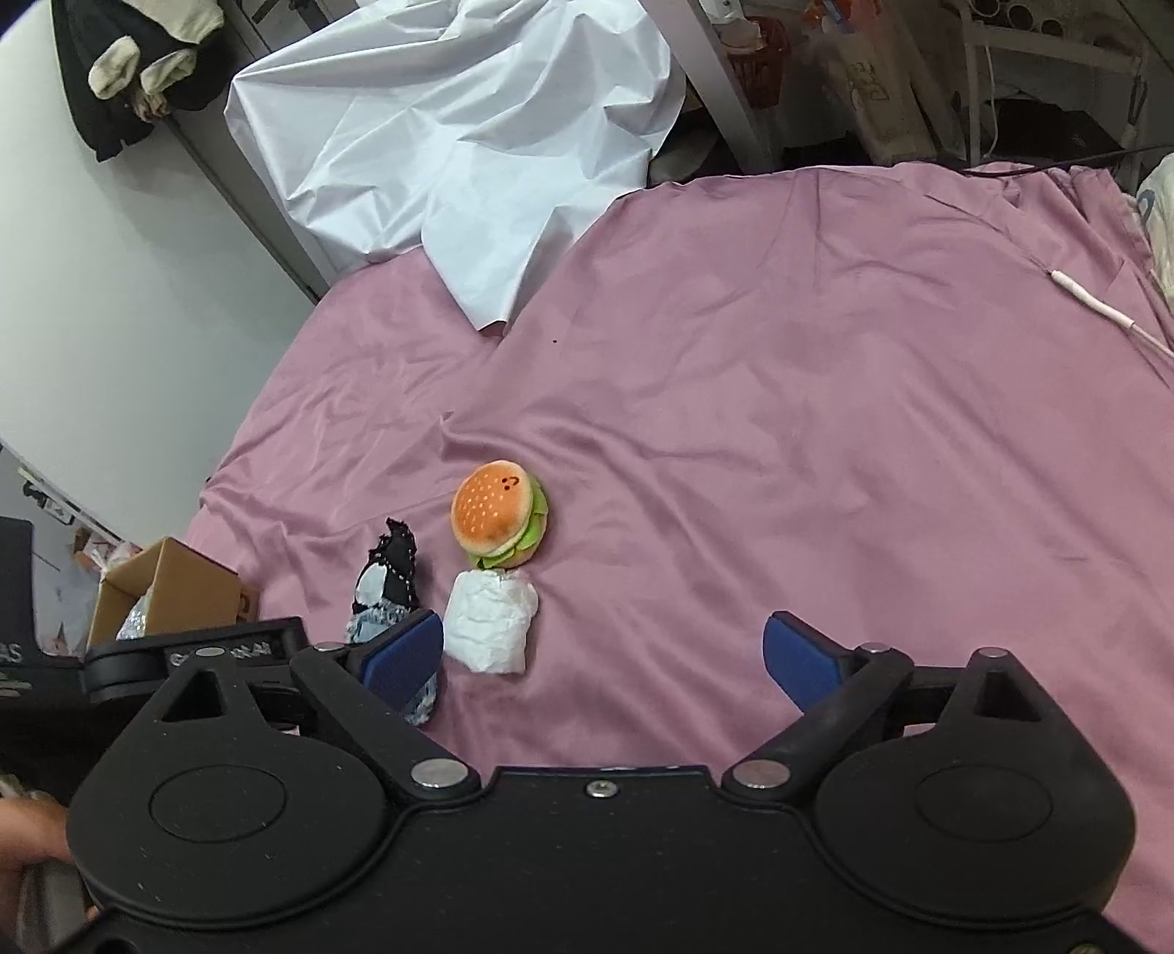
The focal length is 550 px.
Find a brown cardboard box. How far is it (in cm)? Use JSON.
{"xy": [193, 591], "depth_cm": 29.4}
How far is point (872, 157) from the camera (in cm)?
57.2
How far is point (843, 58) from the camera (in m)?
0.48
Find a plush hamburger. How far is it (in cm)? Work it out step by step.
Position in the image: (499, 511)
Edges: (461, 546), (539, 486)
Apparent size = sqrt((539 - 461)^2 + (546 - 486)^2) = 98 px
Real size: about 4.9 cm
Distance from the camera = focal length * real size / apparent size = 550 * 4.9 / 98 = 27.5 cm
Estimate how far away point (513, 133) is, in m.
0.51
